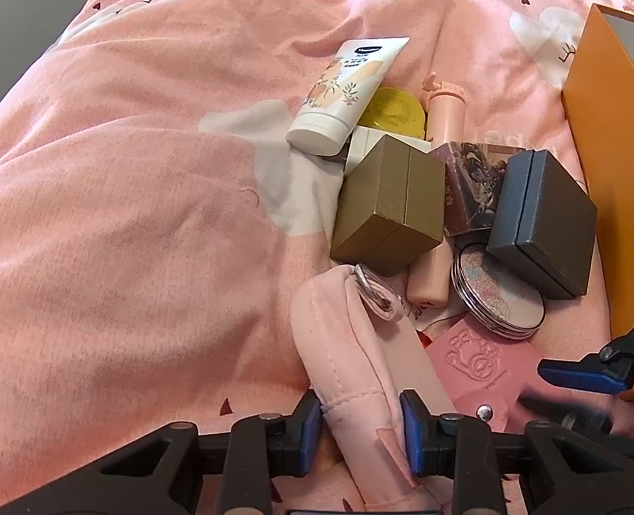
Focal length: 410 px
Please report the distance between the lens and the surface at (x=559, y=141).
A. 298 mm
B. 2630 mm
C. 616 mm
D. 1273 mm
A
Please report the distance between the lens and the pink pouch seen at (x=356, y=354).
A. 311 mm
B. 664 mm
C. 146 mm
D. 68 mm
C
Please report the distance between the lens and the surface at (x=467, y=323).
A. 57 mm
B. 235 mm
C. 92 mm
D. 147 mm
B
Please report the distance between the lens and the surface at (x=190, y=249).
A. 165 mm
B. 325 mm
A
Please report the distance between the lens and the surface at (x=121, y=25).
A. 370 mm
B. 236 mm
B
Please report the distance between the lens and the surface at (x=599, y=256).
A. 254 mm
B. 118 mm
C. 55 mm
A
